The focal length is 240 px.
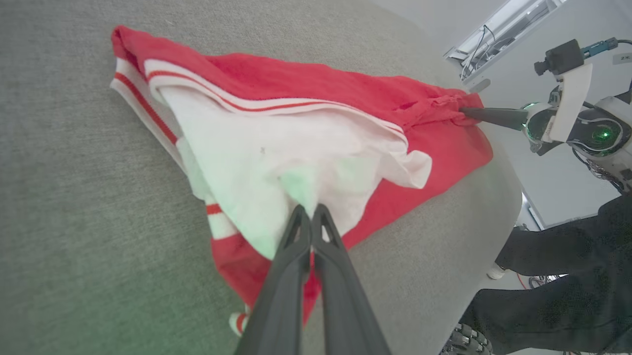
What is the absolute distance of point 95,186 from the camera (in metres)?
0.113

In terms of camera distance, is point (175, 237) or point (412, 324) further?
point (412, 324)

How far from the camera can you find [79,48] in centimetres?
13.9

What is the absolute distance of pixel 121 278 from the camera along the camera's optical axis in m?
0.104

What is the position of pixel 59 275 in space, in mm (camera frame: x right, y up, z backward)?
(-107, -45, -94)

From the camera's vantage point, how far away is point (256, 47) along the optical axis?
207 mm

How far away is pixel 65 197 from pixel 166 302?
6.7 cm

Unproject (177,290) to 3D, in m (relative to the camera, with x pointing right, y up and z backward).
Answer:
(-0.066, -0.058, -0.112)

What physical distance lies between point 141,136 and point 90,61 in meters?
0.061

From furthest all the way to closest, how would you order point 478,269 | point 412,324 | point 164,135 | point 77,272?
point 478,269 > point 412,324 > point 164,135 > point 77,272

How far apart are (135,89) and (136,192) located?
5.5 cm

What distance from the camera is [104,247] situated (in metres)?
0.105

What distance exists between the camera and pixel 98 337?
9.3cm

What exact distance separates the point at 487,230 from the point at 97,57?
406mm

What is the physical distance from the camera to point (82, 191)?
0.110 meters

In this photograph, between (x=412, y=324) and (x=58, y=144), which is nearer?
(x=58, y=144)

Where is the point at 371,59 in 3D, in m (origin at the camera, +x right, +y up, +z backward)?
(0.069, 0.136, -0.298)

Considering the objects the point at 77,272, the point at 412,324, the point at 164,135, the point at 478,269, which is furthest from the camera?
the point at 478,269

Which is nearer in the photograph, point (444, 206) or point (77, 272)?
point (77, 272)

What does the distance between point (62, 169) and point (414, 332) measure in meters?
0.243

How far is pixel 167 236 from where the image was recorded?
0.119 m

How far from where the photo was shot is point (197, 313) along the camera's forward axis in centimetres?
11.3

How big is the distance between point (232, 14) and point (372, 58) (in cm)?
17.0
